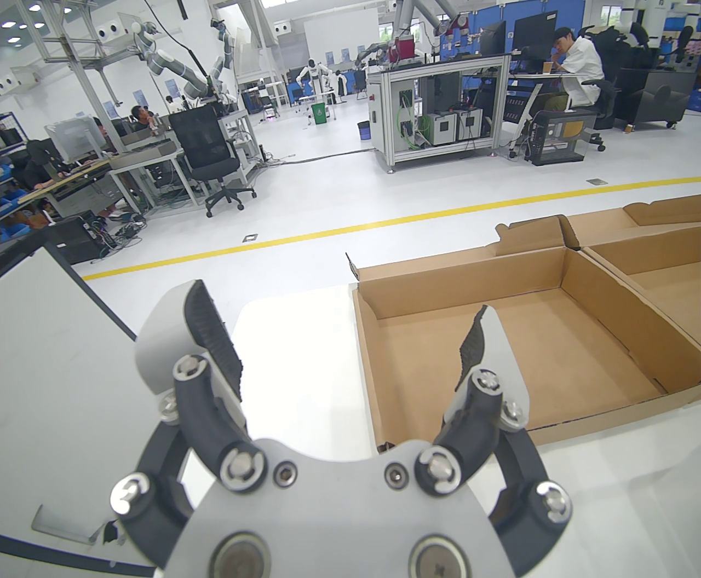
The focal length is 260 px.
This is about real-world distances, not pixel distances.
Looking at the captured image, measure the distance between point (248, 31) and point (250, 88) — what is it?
3.370 feet

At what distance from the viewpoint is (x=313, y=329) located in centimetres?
42.5

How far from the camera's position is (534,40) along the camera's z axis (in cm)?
216.1

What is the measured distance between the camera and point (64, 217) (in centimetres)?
260.1

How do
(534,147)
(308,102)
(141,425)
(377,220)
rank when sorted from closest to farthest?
(141,425)
(377,220)
(534,147)
(308,102)

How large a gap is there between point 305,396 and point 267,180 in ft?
12.165

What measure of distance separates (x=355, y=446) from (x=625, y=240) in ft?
1.542

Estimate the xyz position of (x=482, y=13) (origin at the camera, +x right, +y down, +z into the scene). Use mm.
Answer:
(1542, -3063, 2579)

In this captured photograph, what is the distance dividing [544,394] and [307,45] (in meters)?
7.350

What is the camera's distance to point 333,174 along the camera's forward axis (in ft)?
10.644

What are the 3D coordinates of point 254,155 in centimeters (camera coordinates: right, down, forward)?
(-133.1, -211.0, 394.5)

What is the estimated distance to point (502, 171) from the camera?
8.257 feet

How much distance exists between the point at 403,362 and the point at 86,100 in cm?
576.2

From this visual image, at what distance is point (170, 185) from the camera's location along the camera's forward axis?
364.5 centimetres

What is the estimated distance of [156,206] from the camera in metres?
3.580

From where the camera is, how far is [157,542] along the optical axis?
53 millimetres

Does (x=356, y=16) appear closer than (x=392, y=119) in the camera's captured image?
No

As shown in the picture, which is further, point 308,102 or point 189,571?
point 308,102

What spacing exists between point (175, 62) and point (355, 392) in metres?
3.702

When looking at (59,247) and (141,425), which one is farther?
(59,247)

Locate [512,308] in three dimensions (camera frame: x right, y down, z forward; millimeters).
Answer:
(249, 24, 376)

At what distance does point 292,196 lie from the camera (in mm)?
2933

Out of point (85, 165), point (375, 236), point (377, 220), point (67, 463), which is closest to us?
point (67, 463)
